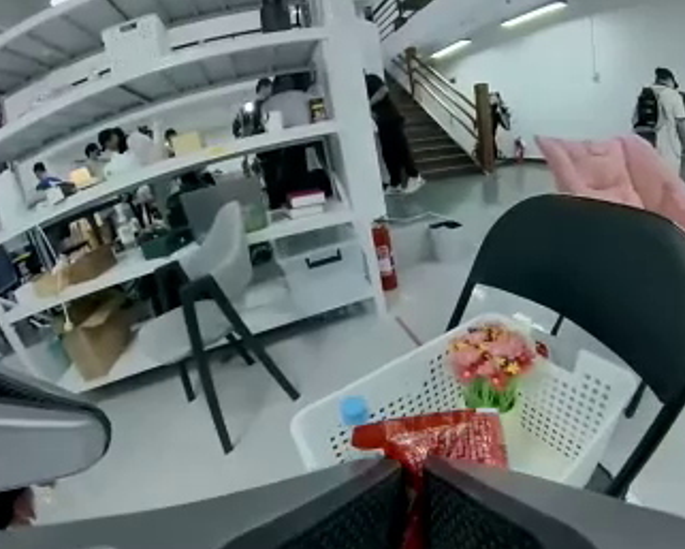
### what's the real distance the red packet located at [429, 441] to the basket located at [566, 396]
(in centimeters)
~39.6 cm

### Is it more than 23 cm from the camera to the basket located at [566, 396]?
yep

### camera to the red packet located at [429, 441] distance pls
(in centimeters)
~10.1 cm

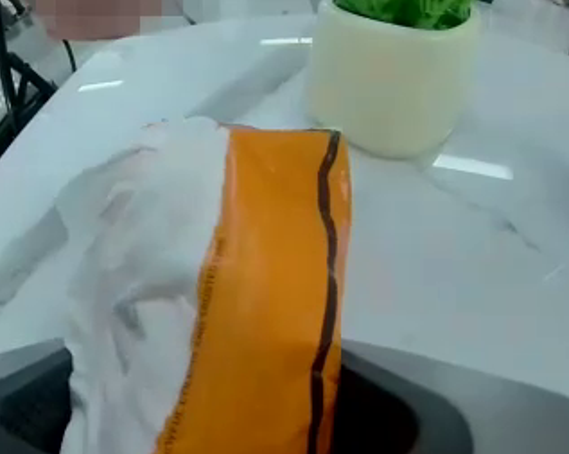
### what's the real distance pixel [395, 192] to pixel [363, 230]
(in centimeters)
~3.3 cm

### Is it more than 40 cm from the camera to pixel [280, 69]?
nope

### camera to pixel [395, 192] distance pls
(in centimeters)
~16.5 cm

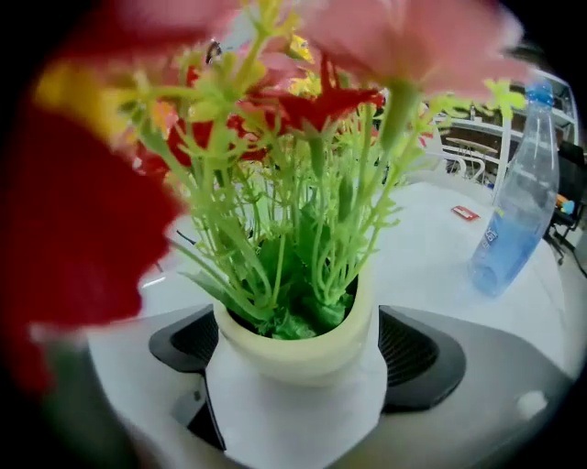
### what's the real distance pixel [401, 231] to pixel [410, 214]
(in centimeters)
~7.2 cm

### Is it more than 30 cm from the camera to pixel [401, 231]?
nope

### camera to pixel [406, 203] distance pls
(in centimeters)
~26.0 cm

